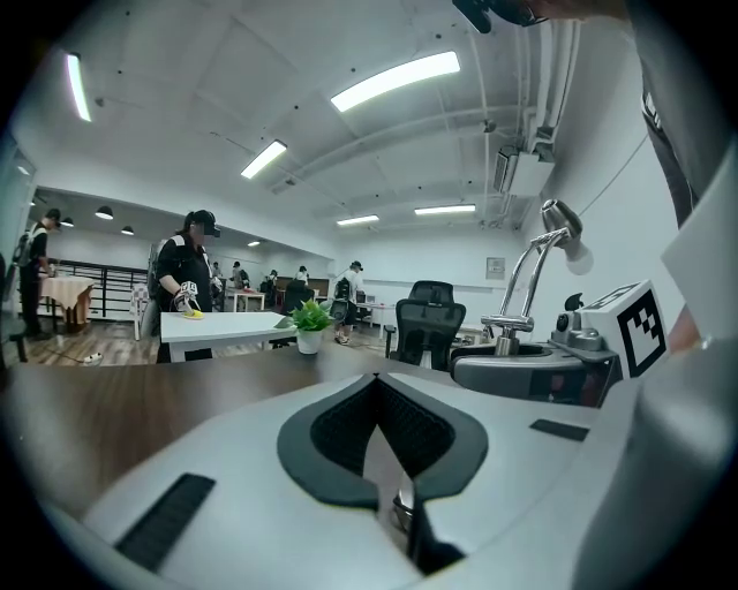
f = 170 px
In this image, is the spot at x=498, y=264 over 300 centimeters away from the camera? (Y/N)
Y

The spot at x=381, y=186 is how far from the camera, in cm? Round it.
350 centimeters

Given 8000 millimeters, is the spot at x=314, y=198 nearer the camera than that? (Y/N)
Y

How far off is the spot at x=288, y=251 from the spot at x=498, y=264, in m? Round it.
5.99 meters

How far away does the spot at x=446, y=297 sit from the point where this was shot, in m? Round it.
1.17 meters

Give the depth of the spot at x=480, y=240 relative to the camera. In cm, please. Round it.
392 centimeters

